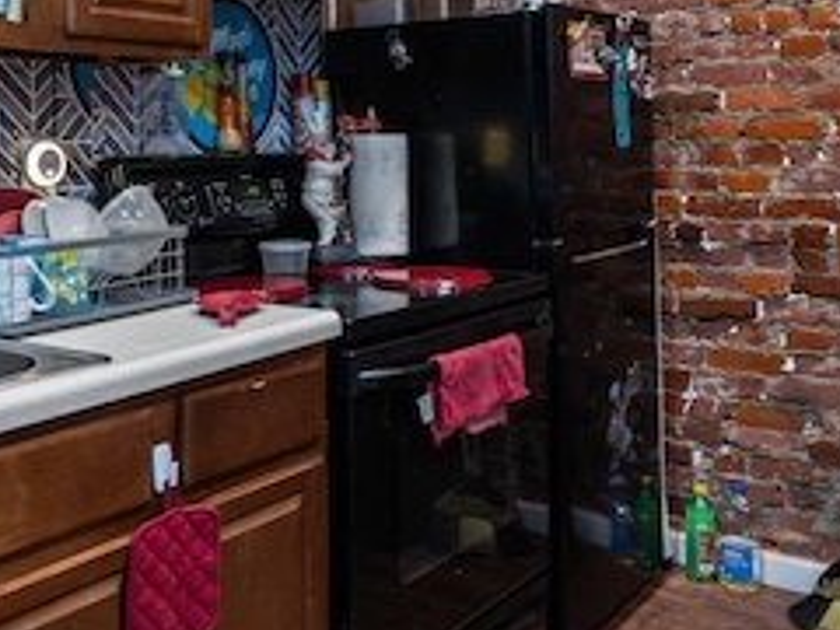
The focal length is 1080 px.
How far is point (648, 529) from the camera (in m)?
3.088
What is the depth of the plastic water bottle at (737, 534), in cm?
311.5
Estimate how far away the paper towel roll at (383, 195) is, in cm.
274.2
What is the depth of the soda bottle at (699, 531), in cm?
315.6
